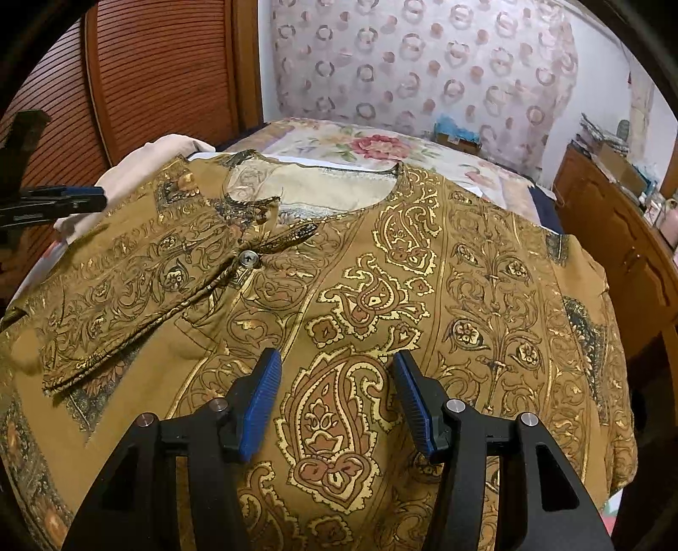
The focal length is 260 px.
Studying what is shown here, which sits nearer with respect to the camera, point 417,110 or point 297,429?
point 297,429

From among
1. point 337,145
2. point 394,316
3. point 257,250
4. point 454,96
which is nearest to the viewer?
point 394,316

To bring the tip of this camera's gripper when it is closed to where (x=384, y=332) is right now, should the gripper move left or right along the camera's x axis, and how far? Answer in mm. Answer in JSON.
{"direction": "right", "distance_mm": 24}

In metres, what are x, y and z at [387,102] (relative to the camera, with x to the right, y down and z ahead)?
(0.338, -1.329, 1.519)

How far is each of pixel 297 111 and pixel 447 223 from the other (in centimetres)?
214.0

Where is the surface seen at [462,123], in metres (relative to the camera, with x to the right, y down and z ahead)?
(0.854, -1.151, 1.424)

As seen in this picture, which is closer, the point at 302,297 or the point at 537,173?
the point at 302,297

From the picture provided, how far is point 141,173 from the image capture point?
250 mm

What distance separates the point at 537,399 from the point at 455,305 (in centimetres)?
8.2

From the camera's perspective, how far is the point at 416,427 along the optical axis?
0.077 metres

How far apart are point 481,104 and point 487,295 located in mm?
1875

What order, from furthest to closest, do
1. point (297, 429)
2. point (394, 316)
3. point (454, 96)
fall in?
point (454, 96)
point (394, 316)
point (297, 429)

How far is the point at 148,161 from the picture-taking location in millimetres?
263

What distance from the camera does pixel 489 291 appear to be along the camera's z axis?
167 millimetres

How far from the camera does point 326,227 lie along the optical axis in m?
0.203

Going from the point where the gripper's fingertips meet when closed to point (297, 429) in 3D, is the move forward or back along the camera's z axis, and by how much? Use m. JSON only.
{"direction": "back", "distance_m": 0.025}

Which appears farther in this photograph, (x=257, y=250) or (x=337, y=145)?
(x=337, y=145)

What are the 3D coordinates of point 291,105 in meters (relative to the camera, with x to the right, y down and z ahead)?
(-0.400, -1.501, 1.749)

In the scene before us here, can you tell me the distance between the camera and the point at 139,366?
114 mm

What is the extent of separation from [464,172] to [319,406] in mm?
1087

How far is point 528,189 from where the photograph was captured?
917 millimetres

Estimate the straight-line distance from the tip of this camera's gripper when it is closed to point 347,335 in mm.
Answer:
15

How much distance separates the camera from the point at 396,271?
0.174 metres

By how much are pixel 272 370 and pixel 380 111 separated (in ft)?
6.597

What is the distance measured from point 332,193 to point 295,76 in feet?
6.810

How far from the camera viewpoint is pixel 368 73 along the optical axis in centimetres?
138.4

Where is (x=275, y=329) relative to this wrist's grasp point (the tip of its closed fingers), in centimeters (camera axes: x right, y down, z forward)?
(-3.7, -1.3, 1.2)
